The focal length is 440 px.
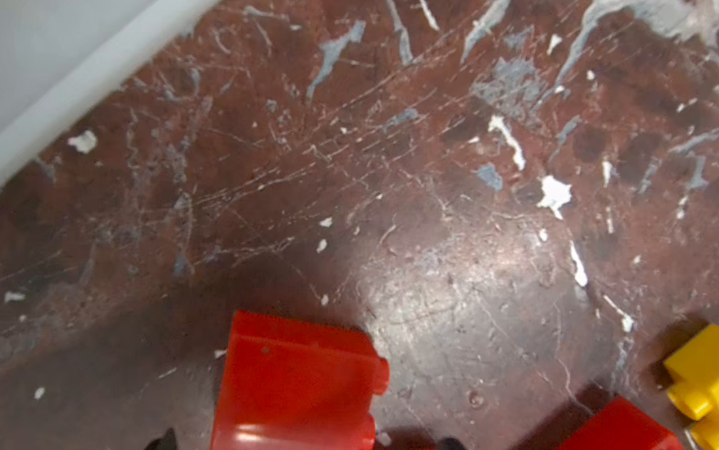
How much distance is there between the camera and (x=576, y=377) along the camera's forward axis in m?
0.147

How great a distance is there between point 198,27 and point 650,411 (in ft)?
0.570

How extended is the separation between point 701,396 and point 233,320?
13.7cm

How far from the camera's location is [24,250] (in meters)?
0.103

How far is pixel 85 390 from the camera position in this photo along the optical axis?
4.45 inches

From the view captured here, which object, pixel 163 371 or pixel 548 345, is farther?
pixel 548 345

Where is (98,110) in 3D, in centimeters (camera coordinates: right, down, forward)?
(-6.5, -2.7, 10.1)

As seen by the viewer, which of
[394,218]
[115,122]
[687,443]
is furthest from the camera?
[687,443]

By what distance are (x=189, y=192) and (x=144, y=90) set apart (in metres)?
0.026

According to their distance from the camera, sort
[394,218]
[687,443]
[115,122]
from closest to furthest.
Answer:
[115,122], [394,218], [687,443]

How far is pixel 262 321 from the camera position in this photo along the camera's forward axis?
11.4cm

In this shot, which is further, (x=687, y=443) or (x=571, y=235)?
(x=687, y=443)

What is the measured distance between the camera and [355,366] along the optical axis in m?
0.112

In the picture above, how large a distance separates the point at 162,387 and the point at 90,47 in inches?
3.38

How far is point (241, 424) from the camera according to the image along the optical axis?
0.108m

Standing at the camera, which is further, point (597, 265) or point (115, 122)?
point (597, 265)

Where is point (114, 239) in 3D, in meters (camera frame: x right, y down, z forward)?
(-0.064, 0.004, 0.108)

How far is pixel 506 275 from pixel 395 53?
67 millimetres

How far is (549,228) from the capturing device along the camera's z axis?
0.443ft

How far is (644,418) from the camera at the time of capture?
0.465 ft

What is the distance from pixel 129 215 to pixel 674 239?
0.516ft

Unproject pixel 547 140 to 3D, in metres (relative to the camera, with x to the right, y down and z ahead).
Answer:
(0.051, -0.022, 0.130)

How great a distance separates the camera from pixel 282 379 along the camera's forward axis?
4.27 inches
